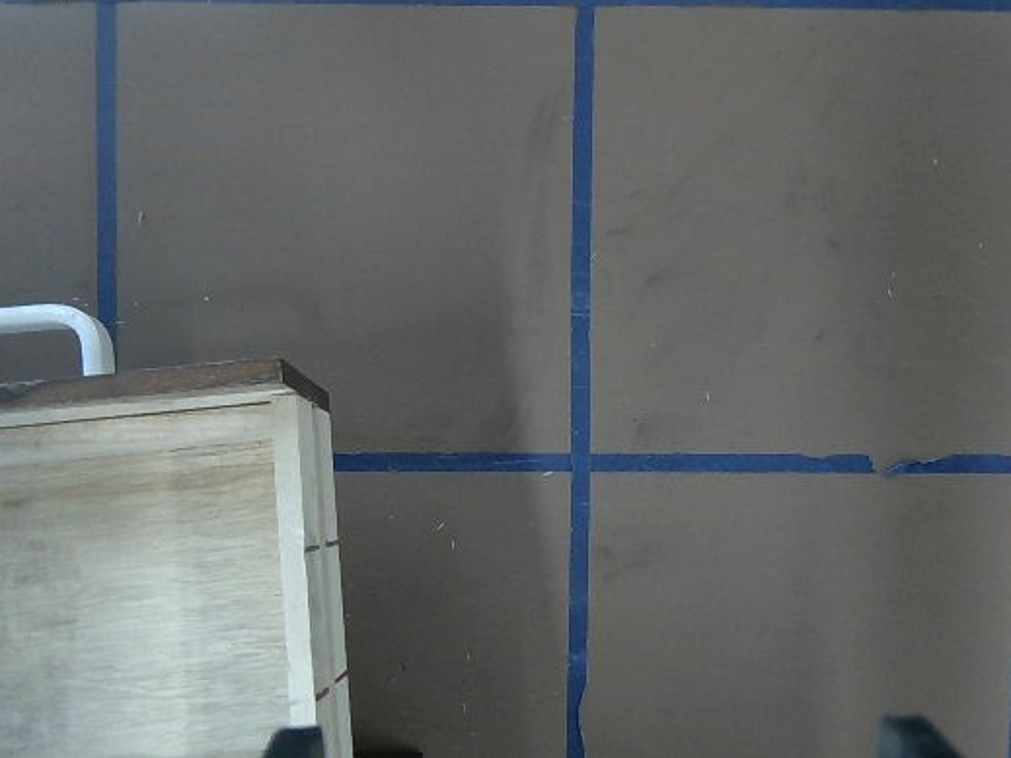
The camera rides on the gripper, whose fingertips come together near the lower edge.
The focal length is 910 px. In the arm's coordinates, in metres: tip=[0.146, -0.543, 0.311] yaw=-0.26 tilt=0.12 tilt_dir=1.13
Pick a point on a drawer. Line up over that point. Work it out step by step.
Drawer: pixel (96, 585)
Where the gripper would land: (540, 523)
Error right in the image: about -0.181 m
Error up in the image: about -0.008 m
Image right, in the arm's axes = (cos(yaw), sin(yaw)) = (cos(-0.26), sin(-0.26)) = (0.966, -0.257)
Image up, in the arm's axes = (-sin(yaw), cos(yaw)) = (0.257, 0.966)
Move = error right * image right + error up * image up = -0.181 * (0.966, -0.257) + (-0.008) * (0.257, 0.966) = (-0.177, 0.039) m
New position = tip + move = (0.146, -0.543) + (-0.177, 0.039) = (-0.031, -0.504) m
Length of the move = sqrt((-0.177)^2 + 0.039^2) = 0.181 m
Lined up already (within 0.02 m)? 0.181 >= 0.02, so no
